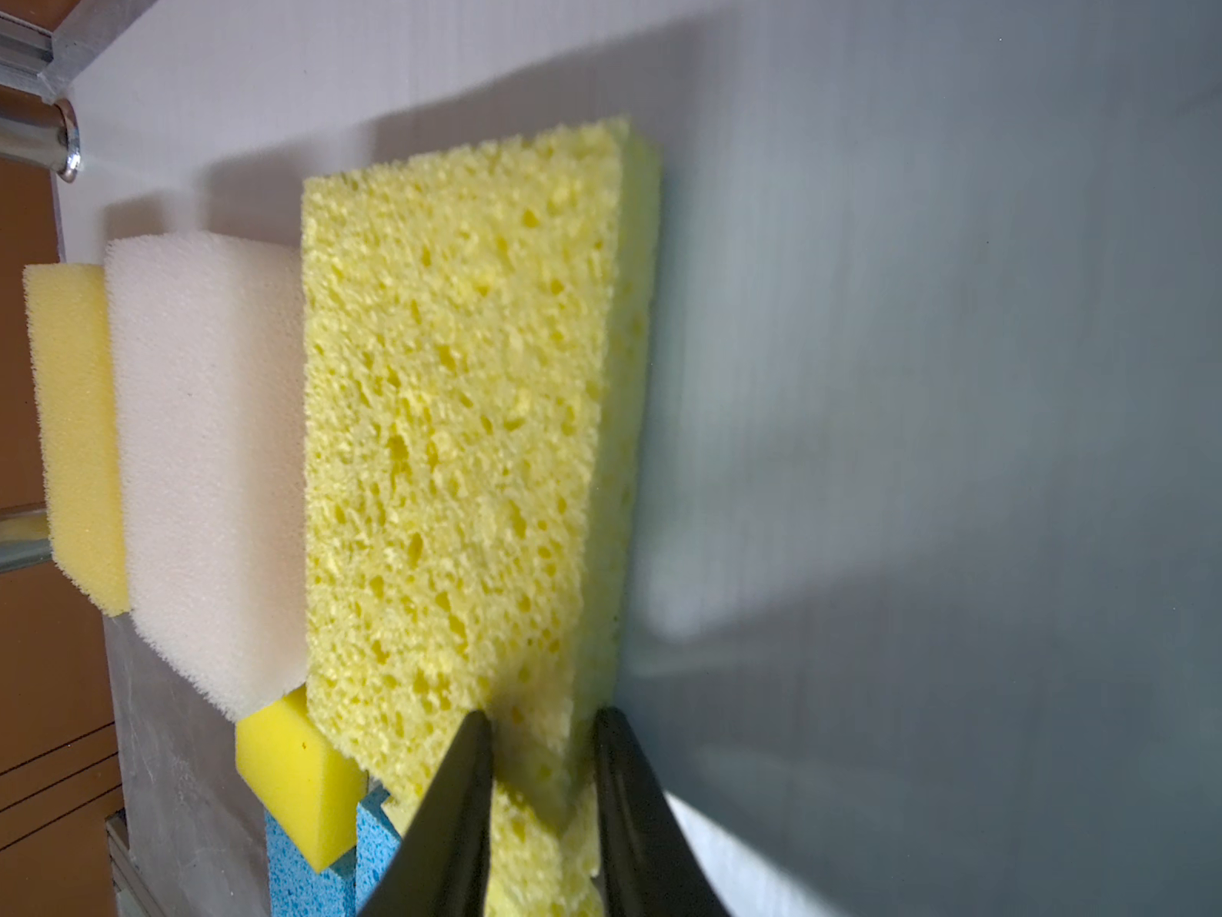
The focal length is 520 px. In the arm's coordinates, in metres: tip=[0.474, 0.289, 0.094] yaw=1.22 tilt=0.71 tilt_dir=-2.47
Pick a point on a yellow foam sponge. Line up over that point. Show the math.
Yellow foam sponge: at (64, 289)
Going straight down, the gripper lands at: (536, 736)
Error right in the picture ≈ -0.175 m
Error up in the picture ≈ 0.086 m
Picture right, in the arm's axes = (cos(yaw), sin(yaw)) = (cos(1.22), sin(1.22)) = (0.344, 0.939)
Picture up, in the arm's axes = (-sin(yaw), cos(yaw)) = (-0.939, 0.344)
Move = error right · picture right + error up · picture up = -0.175 · (0.344, 0.939) + 0.086 · (-0.939, 0.344) = (-0.141, -0.135) m
New position = tip + move = (0.474, 0.289) + (-0.141, -0.135) = (0.333, 0.154) m
Length of the move = √((-0.141)² + (-0.135)²) = 0.195 m
Already lined up (within 0.02 m)? 0.195 ≥ 0.02, so no
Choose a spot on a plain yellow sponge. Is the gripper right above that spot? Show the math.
Plain yellow sponge: at (305, 780)
Going straight down, the gripper lands at: (536, 736)
Error right in the picture ≈ -0.172 m
Error up in the picture ≈ -0.120 m
Picture right, in the arm's axes = (cos(yaw), sin(yaw)) = (cos(1.22), sin(1.22)) = (0.344, 0.939)
Picture up, in the arm's axes = (-sin(yaw), cos(yaw)) = (-0.939, 0.344)
Move = error right · picture right + error up · picture up = -0.172 · (0.344, 0.939) + (-0.120) · (-0.939, 0.344) = (0.054, -0.203) m
New position = tip + move = (0.474, 0.289) + (0.054, -0.203) = (0.528, 0.086) m
Length of the move = √(0.054² + (-0.203)²) = 0.210 m
Lined up (within 0.02 m)? 0.210 ≥ 0.02, so no
